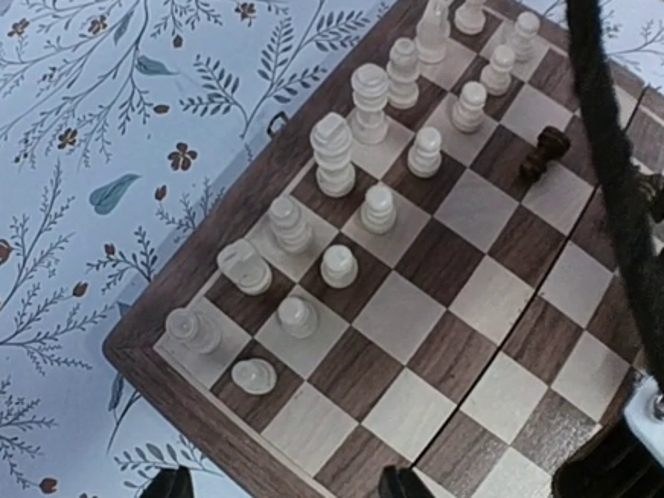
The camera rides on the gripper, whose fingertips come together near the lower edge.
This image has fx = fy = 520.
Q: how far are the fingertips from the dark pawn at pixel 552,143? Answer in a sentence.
The separation between the fingertips and the dark pawn at pixel 552,143 measures 196 mm.
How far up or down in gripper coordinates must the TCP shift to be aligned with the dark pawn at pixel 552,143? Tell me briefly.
You'd move 29 mm up.
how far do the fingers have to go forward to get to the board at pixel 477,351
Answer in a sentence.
Along the gripper's pointing direction, the board lies ahead of the fingertips by 102 mm.
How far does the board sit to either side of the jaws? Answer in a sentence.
The side offset from the fingertips to the board works out to 81 mm to the right.
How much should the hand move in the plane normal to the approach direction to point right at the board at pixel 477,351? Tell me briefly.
Shift 81 mm to the right and 49 mm down.
